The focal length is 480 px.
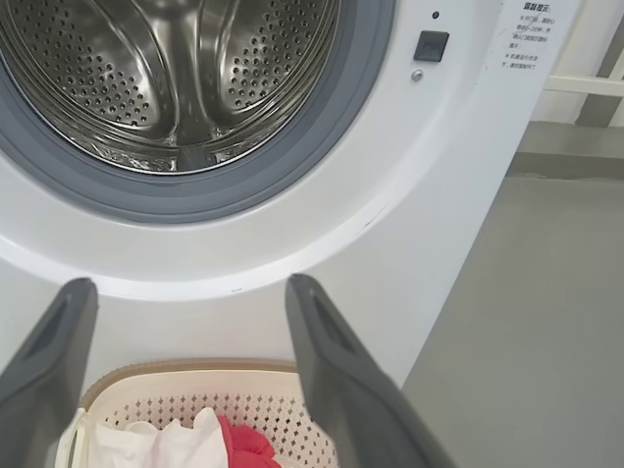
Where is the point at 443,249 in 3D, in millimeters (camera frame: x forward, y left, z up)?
(565, -139, -17)

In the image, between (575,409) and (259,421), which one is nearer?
(259,421)

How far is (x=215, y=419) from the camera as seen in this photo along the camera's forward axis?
1.617 feet

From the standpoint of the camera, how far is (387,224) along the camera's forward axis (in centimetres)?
53.8

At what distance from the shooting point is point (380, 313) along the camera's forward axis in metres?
0.616

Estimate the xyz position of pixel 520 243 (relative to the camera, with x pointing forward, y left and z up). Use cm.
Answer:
(136.1, -51.8, -2.6)

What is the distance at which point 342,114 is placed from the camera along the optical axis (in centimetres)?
48.0

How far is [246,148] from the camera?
0.501 meters

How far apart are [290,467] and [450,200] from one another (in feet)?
1.175

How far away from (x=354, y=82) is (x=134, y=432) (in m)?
0.424

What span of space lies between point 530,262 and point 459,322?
38.6 centimetres

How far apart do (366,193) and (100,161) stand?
283mm

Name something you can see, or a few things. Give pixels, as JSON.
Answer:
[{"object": "steel drum", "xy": [169, 38]}]

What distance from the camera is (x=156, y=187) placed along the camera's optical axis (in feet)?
1.636

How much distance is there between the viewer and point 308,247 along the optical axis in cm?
54.0

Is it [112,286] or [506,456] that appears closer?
[112,286]

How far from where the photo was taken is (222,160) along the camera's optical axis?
0.499m
